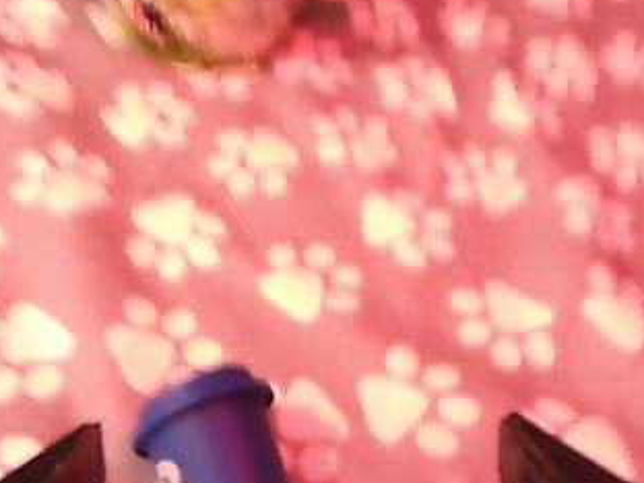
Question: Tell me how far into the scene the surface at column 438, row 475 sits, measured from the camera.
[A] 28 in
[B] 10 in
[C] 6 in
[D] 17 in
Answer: [B]

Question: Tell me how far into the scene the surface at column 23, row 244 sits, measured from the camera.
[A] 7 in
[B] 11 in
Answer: [B]

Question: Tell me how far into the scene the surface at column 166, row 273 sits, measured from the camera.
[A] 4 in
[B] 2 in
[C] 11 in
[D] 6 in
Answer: [C]

